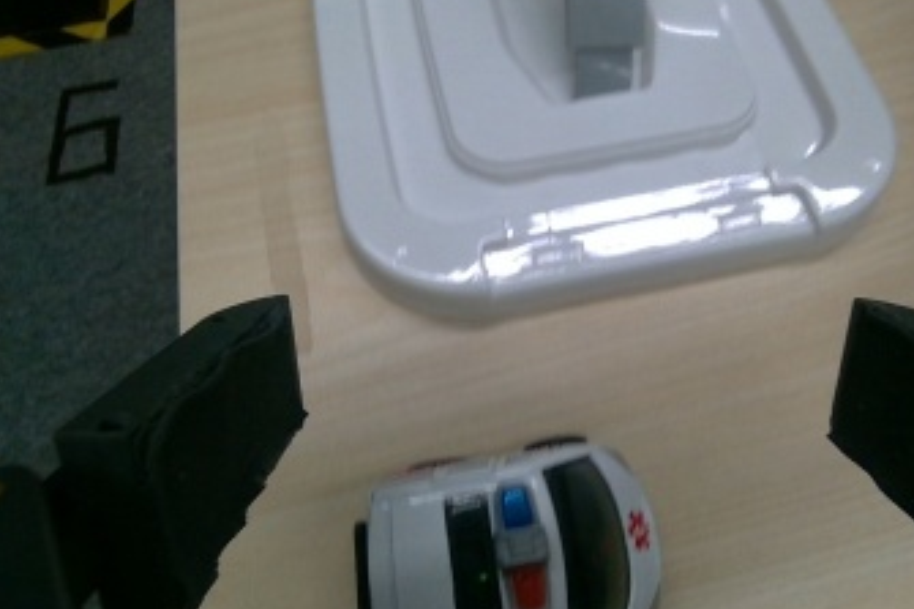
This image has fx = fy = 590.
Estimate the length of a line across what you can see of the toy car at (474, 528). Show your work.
Physical size: about 5.7 cm
Opposite edges: (358, 528), (653, 528)
Apparent size = 653 - 358 = 295 px
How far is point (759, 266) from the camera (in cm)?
17.2
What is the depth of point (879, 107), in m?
0.180
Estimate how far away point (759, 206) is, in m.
0.168
